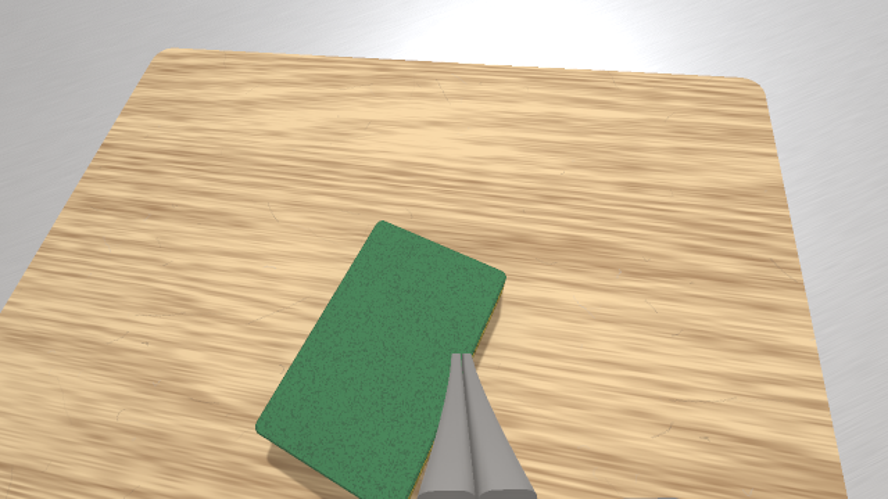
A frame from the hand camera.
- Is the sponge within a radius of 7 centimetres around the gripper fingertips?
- Yes.
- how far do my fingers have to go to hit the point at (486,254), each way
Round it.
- 2 centimetres right, then 0 centimetres up, then 8 centimetres forward.
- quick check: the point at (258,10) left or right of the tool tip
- Left.
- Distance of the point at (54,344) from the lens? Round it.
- 21 centimetres.
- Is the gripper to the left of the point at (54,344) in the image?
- No.
